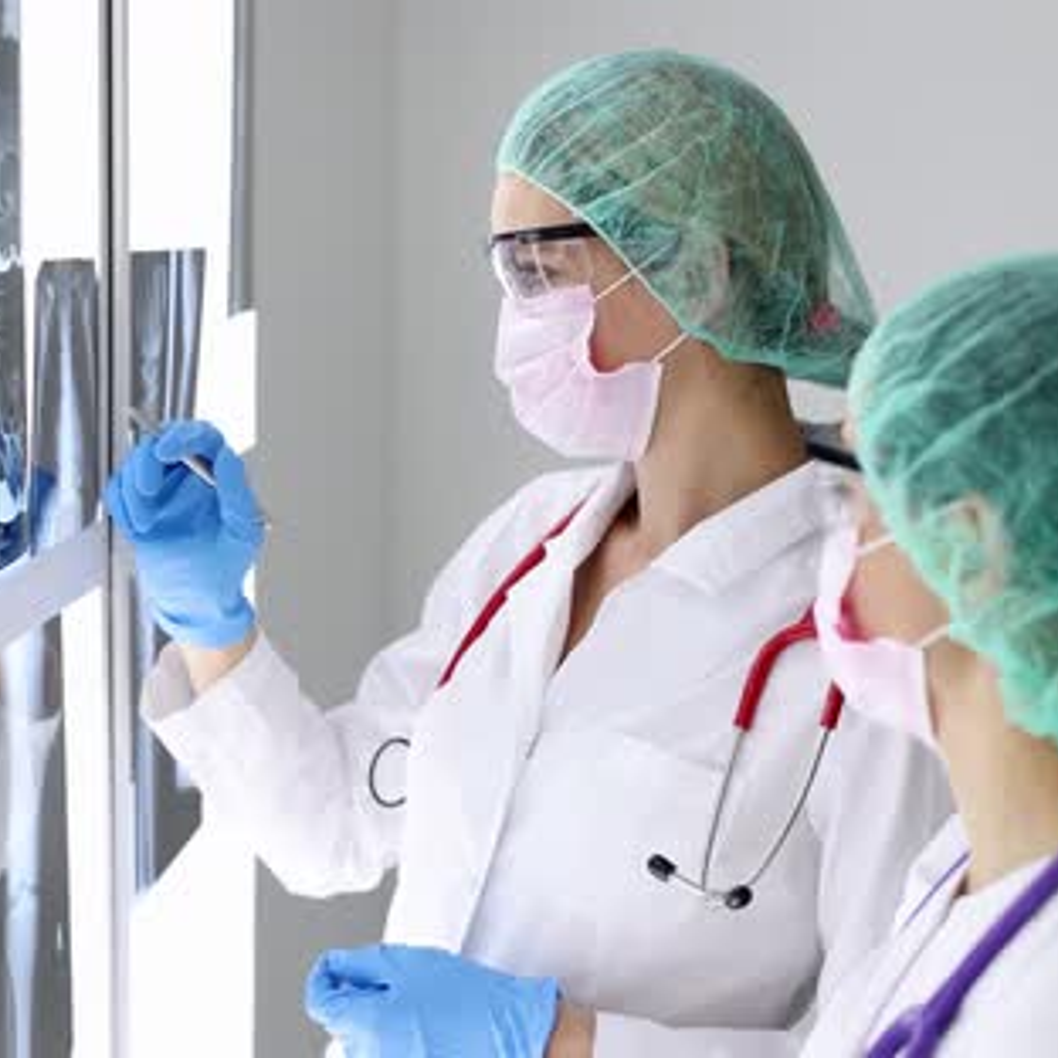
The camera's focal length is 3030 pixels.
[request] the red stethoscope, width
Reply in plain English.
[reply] About 0.19 m across.
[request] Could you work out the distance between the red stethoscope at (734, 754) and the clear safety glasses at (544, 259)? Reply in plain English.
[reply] Somewhere around 0.36 m.
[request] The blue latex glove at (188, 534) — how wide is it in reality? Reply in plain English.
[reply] Looks like 0.09 m.
